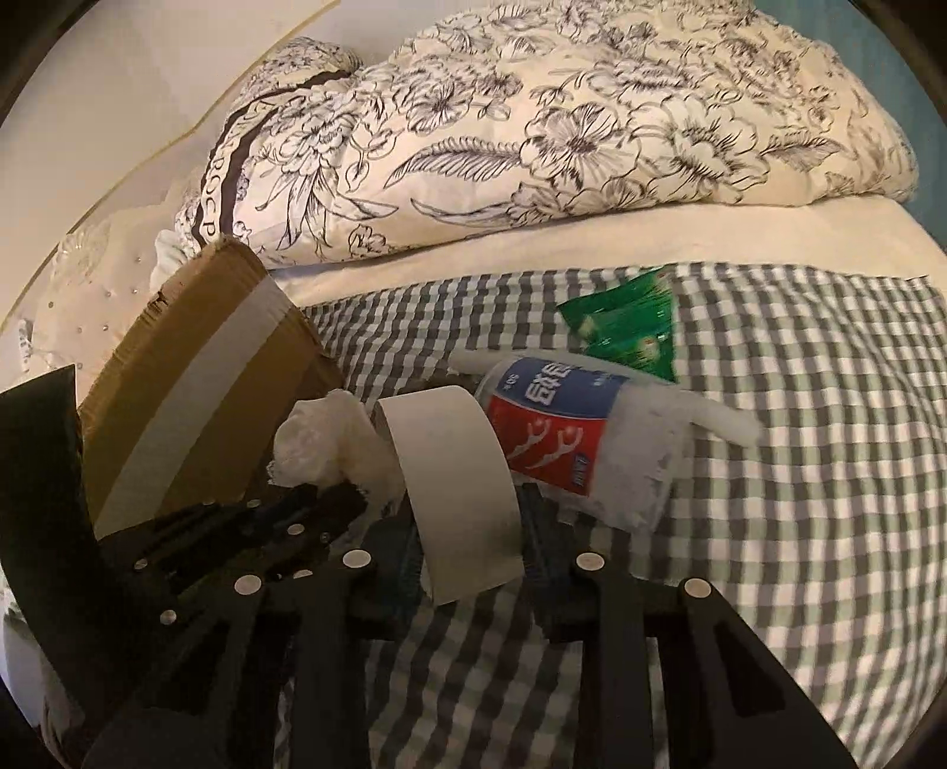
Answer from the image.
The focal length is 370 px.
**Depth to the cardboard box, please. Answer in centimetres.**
15.9cm

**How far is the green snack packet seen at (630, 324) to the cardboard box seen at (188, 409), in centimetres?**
24.6cm

